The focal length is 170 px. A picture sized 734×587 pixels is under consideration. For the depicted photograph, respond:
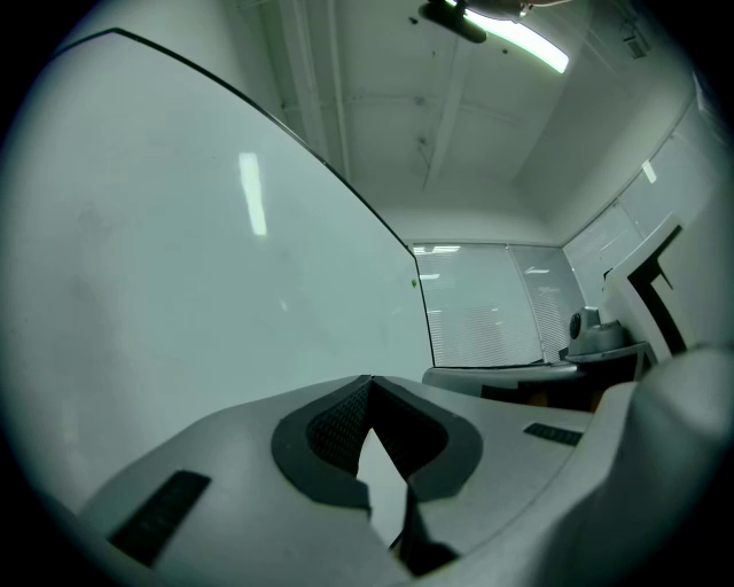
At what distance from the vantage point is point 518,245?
1686mm

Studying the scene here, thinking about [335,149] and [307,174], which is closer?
[307,174]

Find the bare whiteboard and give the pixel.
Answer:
[172, 286]

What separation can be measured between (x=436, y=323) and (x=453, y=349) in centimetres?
26.8

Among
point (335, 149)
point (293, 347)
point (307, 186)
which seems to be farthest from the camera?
point (335, 149)

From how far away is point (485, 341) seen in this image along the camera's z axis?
1377 millimetres

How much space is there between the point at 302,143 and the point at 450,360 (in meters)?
1.61

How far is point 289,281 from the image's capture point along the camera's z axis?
206mm

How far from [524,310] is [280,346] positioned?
2.14 metres

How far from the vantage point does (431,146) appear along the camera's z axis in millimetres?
1611

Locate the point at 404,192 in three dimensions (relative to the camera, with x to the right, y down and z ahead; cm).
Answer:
(41.9, -120.8, 190.1)

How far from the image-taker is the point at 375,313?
360 millimetres

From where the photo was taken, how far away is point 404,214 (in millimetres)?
1789

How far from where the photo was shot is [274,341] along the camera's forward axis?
170 millimetres

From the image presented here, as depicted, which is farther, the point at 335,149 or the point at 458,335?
the point at 335,149

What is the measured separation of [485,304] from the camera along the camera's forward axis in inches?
58.28

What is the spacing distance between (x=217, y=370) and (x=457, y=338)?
1601mm

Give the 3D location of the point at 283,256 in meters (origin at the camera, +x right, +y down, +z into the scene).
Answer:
(-0.110, -0.046, 0.207)
